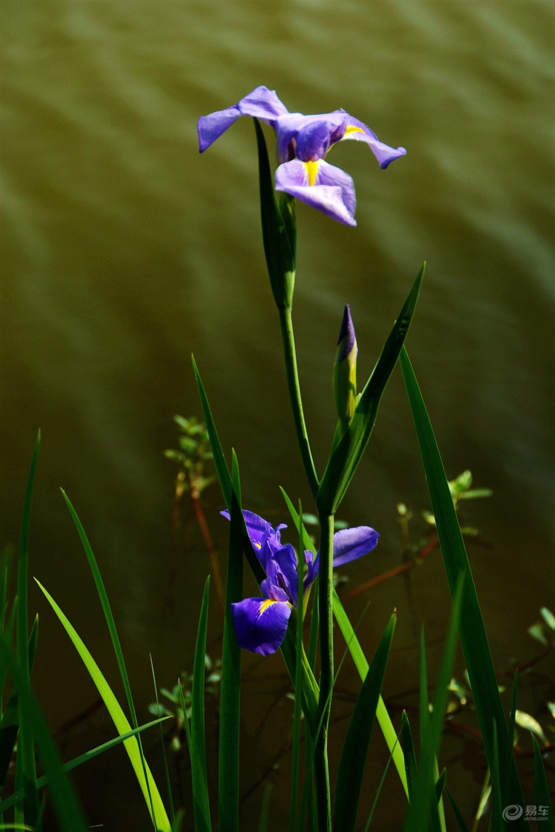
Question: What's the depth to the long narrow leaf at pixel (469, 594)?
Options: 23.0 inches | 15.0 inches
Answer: 23.0 inches

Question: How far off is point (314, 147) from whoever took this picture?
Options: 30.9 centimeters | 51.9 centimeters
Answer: 51.9 centimeters

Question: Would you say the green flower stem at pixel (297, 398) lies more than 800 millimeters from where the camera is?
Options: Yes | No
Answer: No

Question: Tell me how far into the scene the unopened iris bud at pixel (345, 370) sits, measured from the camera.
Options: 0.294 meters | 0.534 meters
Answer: 0.534 meters

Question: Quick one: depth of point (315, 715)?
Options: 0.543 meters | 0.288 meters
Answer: 0.543 meters

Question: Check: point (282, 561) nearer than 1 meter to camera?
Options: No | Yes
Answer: Yes

